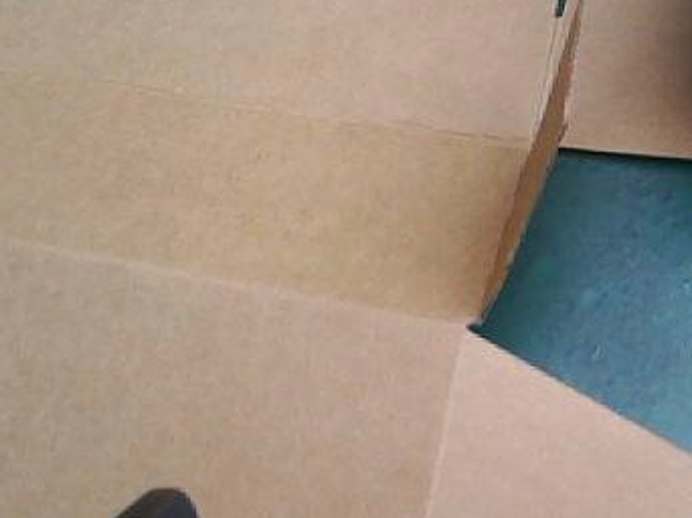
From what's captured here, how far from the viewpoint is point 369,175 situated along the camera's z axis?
0.407 metres

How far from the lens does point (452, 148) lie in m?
0.405

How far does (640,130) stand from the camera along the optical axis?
0.395 m

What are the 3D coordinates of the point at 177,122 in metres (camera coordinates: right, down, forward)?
(-0.071, -0.058, 0.434)

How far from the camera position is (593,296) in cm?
37.3

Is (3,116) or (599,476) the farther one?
(3,116)

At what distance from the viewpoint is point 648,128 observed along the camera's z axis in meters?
0.395

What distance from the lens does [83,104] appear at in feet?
1.467

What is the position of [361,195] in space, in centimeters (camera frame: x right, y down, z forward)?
(0.6, -2.6, 40.4)

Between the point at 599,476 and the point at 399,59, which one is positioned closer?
the point at 599,476

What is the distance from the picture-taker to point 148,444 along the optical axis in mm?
351

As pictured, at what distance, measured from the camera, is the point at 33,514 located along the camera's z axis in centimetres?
34.9

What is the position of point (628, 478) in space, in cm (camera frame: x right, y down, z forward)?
(9.3, 7.3, 32.3)

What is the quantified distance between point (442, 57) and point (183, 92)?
112 millimetres

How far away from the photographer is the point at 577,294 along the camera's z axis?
37.4 centimetres

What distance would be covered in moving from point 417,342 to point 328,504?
0.063m

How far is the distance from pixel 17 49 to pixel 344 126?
158 mm

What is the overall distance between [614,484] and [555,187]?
12.5 centimetres

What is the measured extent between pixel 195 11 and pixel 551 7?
0.517ft
